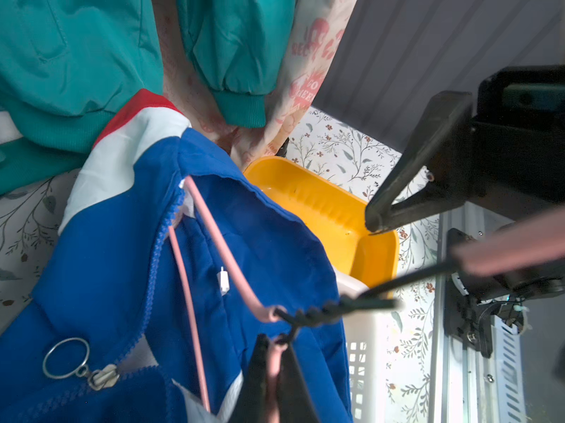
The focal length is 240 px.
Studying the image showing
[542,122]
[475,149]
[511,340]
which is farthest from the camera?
[511,340]

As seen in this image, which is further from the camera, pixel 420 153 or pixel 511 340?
pixel 511 340

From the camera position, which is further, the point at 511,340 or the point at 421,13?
the point at 421,13

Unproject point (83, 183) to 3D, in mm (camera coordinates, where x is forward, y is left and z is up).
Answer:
(157, 138, 18)

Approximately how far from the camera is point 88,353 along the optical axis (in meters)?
0.128

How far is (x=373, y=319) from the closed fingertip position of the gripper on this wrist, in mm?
183

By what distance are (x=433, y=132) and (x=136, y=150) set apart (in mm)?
181

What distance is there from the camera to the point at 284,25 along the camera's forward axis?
0.622ft

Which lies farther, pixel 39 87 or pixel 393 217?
pixel 39 87

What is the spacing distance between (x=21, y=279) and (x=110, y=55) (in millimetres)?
271

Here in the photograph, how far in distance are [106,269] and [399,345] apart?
1.207ft

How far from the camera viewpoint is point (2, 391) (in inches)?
4.35

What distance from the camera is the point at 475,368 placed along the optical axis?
356 millimetres

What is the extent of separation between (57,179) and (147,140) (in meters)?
0.304

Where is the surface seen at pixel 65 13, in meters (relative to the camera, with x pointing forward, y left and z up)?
(0.152, 0.146, 0.124)

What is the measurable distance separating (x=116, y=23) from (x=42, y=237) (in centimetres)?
27.6

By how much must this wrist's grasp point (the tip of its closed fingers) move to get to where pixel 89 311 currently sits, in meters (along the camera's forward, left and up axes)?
(0.040, 0.110, -0.006)

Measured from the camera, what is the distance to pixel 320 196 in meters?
0.397

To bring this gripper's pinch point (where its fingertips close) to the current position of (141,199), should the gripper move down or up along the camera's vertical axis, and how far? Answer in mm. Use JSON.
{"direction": "up", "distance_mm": 57}

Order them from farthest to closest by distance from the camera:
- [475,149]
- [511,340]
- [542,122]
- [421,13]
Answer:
[421,13] → [511,340] → [475,149] → [542,122]

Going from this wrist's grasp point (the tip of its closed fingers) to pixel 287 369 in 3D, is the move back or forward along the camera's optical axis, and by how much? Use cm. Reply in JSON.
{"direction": "back", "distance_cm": 2.1}

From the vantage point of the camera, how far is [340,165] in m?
0.503

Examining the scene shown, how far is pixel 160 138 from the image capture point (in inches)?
5.96

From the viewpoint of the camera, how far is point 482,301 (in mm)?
402

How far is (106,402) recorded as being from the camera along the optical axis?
0.120 metres

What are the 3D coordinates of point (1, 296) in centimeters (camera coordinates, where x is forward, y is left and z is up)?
(25.2, 31.8, -9.1)

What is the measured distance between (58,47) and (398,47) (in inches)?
22.01
